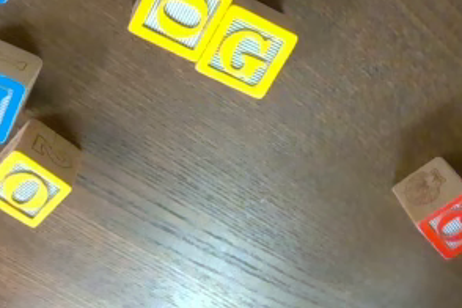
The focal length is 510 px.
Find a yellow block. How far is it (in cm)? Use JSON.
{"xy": [249, 49], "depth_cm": 20.1}
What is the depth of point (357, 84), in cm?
24.1
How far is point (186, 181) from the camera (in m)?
0.26
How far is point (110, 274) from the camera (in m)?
0.28
